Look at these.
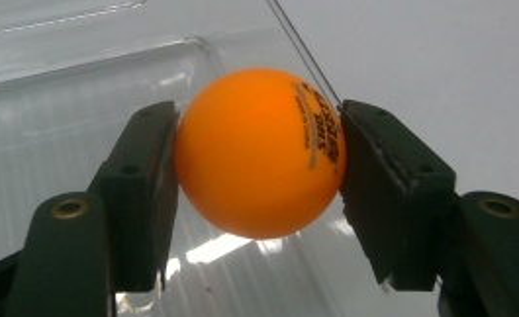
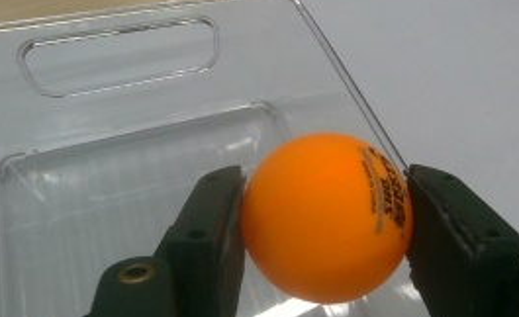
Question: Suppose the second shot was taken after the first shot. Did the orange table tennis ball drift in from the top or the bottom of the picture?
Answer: The top

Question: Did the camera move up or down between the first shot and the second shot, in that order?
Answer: Up

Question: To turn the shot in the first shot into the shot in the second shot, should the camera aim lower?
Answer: No

